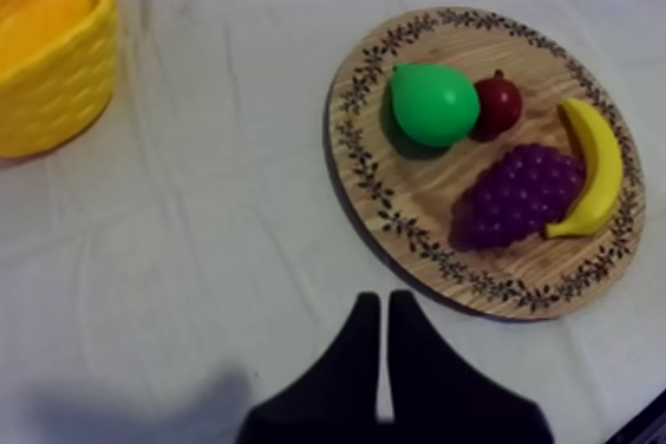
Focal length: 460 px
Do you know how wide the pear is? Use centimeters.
Around 7.0 centimeters across.
